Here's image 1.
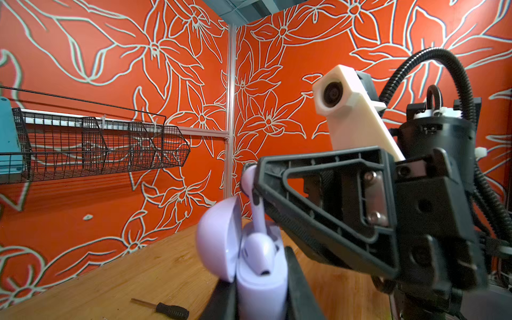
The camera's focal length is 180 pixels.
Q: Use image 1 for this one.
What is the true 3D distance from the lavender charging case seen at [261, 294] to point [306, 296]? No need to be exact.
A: 0.02 metres.
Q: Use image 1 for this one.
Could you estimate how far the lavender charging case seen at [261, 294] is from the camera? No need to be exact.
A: 0.06 metres.
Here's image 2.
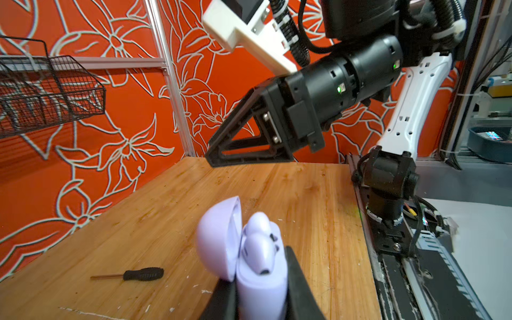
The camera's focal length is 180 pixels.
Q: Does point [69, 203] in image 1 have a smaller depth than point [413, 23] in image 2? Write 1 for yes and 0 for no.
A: 0
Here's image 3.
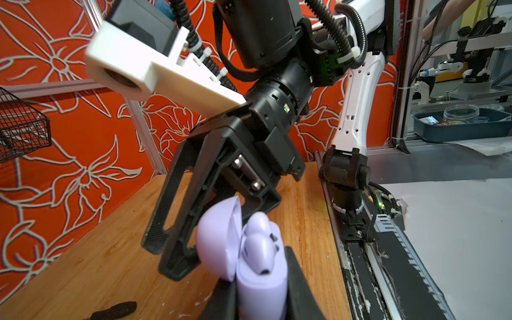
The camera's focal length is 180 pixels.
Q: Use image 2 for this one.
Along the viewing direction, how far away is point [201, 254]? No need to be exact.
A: 0.07 metres.
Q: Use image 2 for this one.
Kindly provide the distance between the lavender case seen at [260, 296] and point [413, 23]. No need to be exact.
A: 0.25 metres.
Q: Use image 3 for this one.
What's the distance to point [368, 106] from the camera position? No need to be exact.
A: 0.37 metres.
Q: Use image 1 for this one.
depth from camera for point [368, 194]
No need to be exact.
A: 0.10 metres.
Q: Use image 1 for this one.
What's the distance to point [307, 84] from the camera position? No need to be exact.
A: 0.78 metres.
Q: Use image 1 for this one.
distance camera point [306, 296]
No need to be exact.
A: 0.07 metres.
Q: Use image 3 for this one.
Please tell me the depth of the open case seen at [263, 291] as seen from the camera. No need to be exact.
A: 0.06 metres.
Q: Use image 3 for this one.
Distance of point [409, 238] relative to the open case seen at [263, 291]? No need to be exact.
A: 0.42 metres.
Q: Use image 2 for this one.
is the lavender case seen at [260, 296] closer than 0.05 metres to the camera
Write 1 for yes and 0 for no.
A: 0
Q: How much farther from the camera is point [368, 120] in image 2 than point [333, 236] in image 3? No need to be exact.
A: 0.24 metres.
